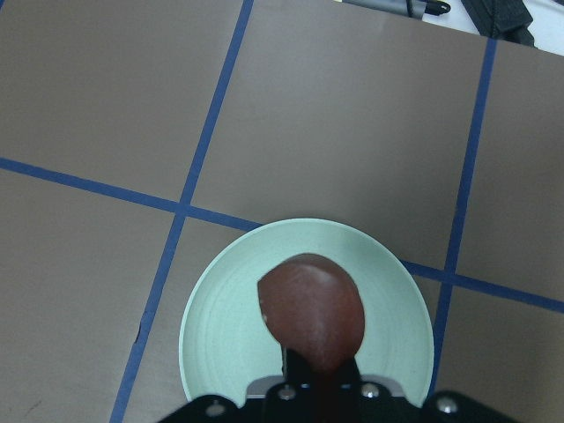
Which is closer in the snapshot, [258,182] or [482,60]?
[258,182]

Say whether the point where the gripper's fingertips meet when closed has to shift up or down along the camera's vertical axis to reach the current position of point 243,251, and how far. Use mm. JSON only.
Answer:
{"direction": "up", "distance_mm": 25}

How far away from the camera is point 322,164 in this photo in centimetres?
37.3

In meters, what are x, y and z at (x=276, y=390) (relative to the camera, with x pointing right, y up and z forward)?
(-0.003, -0.051, 0.115)

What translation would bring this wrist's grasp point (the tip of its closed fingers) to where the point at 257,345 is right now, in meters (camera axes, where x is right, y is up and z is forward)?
(-0.035, -0.054, 0.179)

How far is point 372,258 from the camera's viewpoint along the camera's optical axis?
1.117ft

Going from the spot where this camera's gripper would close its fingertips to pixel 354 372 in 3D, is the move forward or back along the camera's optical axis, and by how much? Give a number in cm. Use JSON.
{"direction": "back", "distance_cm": 3.1}

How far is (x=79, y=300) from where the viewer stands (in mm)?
348

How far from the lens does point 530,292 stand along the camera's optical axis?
35.4 cm

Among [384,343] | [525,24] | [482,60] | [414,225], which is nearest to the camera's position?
[384,343]

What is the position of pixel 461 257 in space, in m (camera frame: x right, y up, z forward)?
(0.155, -0.041, 0.359)

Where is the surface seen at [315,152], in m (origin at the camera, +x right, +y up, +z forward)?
(0.027, 0.054, 0.375)

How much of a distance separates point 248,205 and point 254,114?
8.8 centimetres

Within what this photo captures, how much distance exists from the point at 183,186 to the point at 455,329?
0.27 metres

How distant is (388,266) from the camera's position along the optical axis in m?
0.34

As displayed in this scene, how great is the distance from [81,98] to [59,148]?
52 mm

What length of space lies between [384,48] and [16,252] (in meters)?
0.39

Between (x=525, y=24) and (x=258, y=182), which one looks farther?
(x=525, y=24)

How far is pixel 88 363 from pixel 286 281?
0.27 meters

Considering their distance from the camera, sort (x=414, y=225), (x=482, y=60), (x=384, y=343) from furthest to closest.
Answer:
(x=482, y=60)
(x=414, y=225)
(x=384, y=343)

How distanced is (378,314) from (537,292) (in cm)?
14.2

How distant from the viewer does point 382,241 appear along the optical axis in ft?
1.19

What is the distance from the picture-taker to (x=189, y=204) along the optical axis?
0.36 m

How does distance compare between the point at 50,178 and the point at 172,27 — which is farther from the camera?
the point at 172,27

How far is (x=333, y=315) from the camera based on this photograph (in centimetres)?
14.7

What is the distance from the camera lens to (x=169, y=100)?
38.3 cm

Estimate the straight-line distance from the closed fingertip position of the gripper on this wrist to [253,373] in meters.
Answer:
0.19
